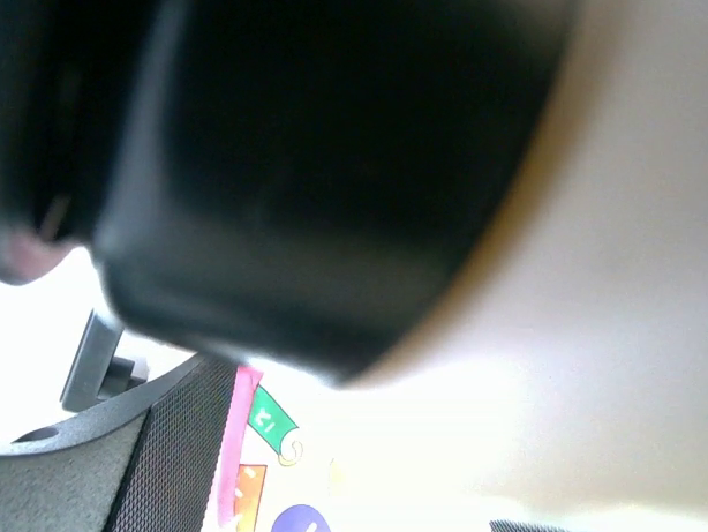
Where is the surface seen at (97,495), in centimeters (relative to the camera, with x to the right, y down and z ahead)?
(-3.8, 3.4, 6.6)

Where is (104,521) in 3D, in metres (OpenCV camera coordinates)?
(-0.039, 0.040, 0.070)

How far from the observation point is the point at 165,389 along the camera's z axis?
0.295 ft

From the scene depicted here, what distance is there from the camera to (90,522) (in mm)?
67

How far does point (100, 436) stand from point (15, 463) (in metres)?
0.016

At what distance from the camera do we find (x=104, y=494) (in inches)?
2.64

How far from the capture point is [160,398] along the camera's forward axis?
8.7cm

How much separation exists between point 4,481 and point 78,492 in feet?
0.039

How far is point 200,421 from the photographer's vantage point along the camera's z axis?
109 millimetres

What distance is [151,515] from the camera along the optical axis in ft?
0.273

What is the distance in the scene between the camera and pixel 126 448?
0.241 ft

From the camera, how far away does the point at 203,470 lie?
11.3 cm

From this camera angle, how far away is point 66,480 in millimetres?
58

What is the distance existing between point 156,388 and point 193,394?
1.7 cm

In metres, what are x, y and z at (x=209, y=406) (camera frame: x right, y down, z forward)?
(-0.037, 0.036, 0.116)
